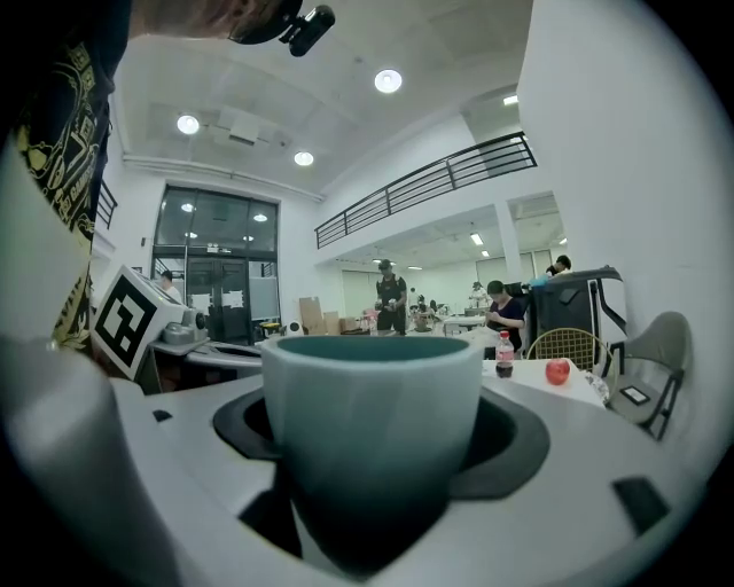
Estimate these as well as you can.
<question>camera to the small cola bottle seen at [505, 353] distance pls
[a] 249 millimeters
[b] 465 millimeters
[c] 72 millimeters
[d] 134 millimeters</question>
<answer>[b]</answer>
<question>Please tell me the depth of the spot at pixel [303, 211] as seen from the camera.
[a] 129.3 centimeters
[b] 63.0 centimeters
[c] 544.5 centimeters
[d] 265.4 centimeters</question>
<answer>[c]</answer>
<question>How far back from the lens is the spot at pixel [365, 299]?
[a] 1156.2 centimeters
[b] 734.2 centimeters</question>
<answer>[b]</answer>
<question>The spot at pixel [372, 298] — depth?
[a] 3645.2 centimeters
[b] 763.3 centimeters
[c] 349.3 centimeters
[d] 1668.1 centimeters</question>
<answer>[b]</answer>
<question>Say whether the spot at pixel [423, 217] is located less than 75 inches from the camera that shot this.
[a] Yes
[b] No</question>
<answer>[b]</answer>
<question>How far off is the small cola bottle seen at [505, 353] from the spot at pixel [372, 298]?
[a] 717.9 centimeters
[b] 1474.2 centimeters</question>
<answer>[a]</answer>
